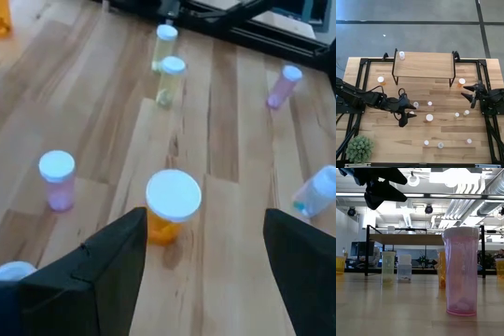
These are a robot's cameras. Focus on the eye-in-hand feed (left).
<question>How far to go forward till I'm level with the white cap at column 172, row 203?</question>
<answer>117 mm</answer>
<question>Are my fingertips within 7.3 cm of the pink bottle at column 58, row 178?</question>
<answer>no</answer>
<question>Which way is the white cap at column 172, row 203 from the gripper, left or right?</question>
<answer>left</answer>
